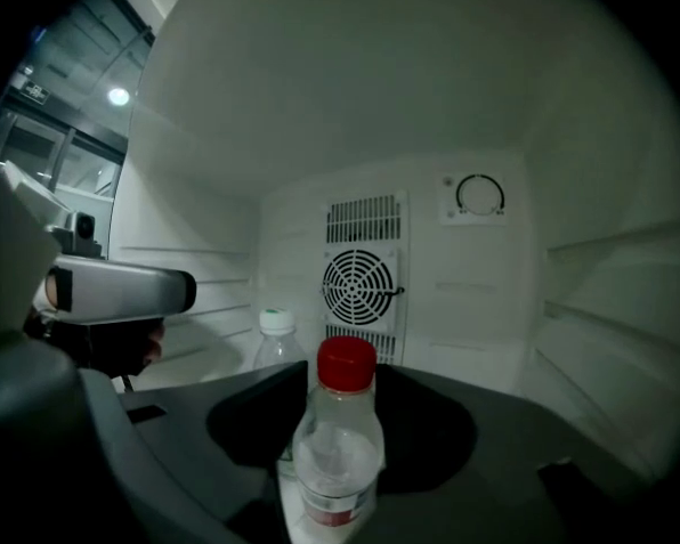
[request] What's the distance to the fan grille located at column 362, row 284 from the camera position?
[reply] 17.1cm
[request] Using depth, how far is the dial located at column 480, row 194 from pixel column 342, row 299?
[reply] 17.4cm
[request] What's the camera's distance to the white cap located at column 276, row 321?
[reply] 13.7cm
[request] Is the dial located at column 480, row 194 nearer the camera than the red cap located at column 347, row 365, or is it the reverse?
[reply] the red cap
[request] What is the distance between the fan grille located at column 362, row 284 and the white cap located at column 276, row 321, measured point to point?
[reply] 8.8cm
